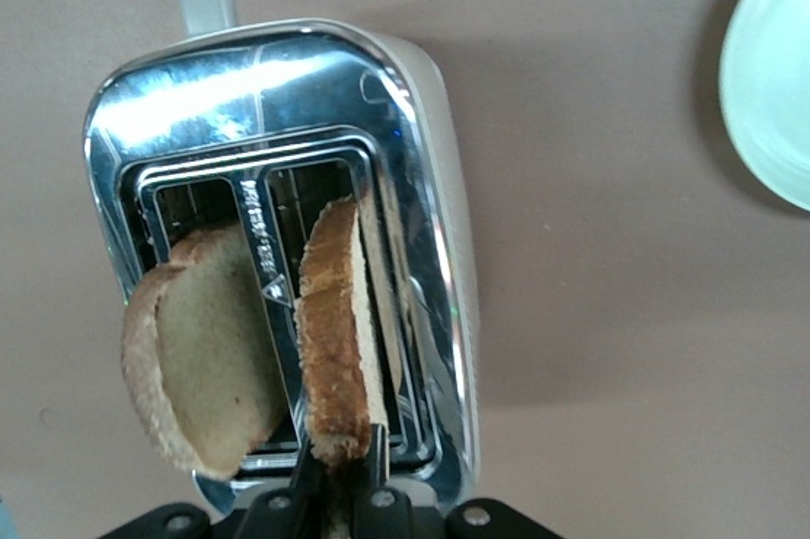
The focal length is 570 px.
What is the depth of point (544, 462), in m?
0.466
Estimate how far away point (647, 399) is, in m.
0.434
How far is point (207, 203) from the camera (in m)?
0.257
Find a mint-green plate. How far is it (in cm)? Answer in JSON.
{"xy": [783, 44], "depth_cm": 33.8}
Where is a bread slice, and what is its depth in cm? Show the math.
Location: (200, 369)
Opposite edges: (172, 252), (227, 477)
Apparent span = √((227 − 172)² + (477 − 252)²) = 232 px
Actual span ≈ 10.1 cm
Depth = focal length × actual span / apparent span = 570 × 10.1 / 232 = 24.8 cm
